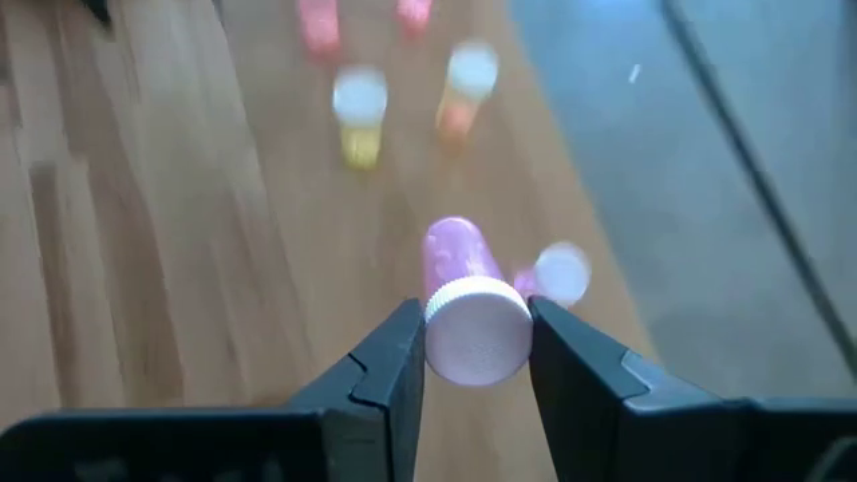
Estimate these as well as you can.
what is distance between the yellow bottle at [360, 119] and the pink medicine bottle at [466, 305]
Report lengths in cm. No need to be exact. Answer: 15 centimetres
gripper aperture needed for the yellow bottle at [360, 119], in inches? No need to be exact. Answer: 1 inch
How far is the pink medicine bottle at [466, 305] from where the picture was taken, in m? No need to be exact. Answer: 0.10 metres
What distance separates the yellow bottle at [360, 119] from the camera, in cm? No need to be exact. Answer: 21 centimetres
